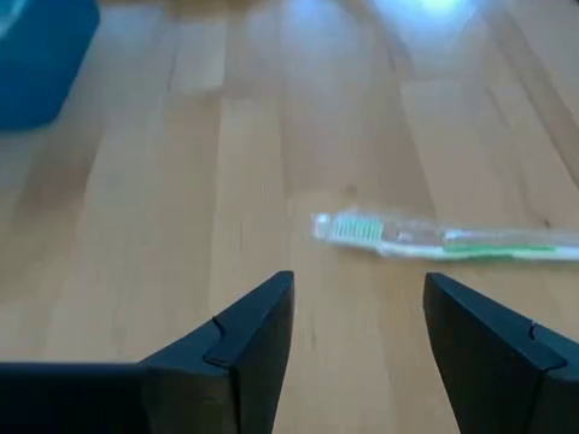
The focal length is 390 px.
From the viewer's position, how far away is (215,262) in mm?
241

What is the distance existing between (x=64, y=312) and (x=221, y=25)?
29.0cm

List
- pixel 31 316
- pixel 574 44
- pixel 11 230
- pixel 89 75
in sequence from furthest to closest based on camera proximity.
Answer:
pixel 89 75
pixel 574 44
pixel 11 230
pixel 31 316

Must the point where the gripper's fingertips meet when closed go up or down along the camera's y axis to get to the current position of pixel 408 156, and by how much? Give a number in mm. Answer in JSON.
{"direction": "up", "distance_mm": 62}

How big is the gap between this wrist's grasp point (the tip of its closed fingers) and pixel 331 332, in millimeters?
108

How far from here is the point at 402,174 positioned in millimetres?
258

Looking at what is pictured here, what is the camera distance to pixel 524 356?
59 mm

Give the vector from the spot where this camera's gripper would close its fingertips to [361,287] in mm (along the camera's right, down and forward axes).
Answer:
(22, 20, 111)

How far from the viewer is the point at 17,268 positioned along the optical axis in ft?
0.848

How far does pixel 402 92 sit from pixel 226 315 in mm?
273

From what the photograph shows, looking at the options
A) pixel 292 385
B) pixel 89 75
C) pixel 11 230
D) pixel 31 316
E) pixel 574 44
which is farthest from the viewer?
pixel 89 75

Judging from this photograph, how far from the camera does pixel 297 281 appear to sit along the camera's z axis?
0.743 feet

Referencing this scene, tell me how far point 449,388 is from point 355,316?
125 mm

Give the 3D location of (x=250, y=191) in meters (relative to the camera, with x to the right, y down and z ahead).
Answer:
(-0.026, -0.017, 0.268)

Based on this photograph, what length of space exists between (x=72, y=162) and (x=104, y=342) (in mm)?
150

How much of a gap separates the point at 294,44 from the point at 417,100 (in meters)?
0.129

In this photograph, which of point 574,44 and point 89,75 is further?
point 89,75

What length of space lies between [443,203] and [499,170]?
0.048 meters

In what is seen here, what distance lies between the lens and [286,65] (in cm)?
33.8

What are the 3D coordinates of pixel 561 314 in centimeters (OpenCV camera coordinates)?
(14.5, 5.2, 19.4)

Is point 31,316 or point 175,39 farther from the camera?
point 175,39

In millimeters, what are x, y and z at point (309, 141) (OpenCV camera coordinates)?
(15, -55, 285)

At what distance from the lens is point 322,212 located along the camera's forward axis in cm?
25.0

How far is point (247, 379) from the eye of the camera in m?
0.064

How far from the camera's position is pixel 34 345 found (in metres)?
0.228

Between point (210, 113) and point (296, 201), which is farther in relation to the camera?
point (210, 113)

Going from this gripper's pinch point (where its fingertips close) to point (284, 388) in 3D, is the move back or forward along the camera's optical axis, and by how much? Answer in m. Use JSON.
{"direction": "forward", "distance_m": 0.088}
